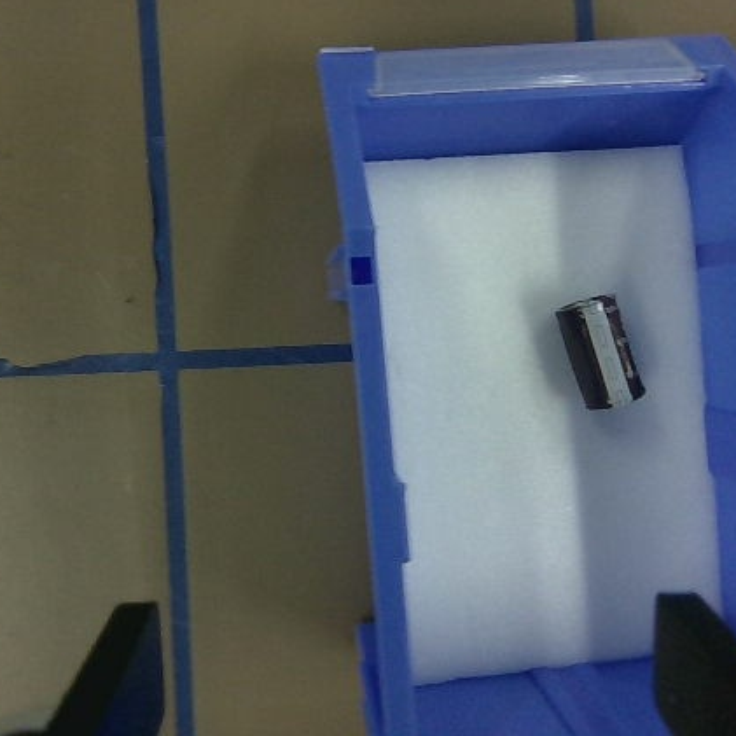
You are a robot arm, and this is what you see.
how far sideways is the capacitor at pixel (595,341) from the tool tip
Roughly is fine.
Maybe 12 cm to the right.
